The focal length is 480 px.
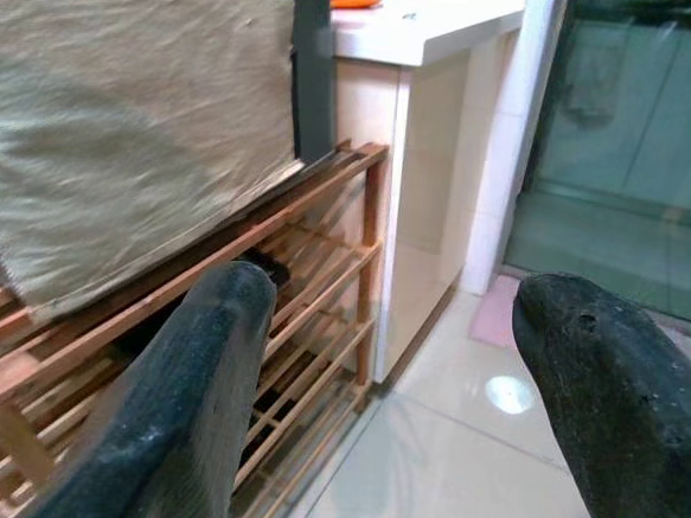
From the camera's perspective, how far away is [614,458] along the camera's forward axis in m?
0.069

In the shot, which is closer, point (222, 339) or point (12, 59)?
point (222, 339)

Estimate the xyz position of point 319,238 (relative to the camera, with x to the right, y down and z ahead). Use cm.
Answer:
(-4.9, -3.9, 89.3)

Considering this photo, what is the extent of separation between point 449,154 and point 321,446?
651mm

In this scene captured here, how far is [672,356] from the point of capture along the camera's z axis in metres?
0.065

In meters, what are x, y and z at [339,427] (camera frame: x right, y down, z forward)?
(-0.013, 0.366, 1.047)

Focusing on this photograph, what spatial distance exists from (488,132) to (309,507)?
3.065 feet

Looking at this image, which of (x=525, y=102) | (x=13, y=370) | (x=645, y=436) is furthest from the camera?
(x=525, y=102)

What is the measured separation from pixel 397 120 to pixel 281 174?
0.270 metres

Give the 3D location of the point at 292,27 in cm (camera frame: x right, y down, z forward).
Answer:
(-5.7, -24.8, 50.3)

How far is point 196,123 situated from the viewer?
1.406 ft

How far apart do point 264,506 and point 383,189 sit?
0.627 meters

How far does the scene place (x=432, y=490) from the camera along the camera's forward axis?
956mm

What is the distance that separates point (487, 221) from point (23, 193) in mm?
1164

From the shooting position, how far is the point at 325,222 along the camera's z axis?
890mm

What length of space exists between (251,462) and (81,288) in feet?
1.518

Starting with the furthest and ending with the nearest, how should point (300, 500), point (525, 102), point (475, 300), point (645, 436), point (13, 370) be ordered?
point (475, 300) → point (525, 102) → point (300, 500) → point (13, 370) → point (645, 436)

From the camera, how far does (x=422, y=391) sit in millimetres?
1132

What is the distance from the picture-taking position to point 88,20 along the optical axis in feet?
1.060

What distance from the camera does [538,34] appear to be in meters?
1.056

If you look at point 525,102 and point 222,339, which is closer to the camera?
point 222,339

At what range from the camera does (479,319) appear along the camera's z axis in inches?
52.49

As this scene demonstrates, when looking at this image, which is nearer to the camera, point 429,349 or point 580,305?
point 580,305
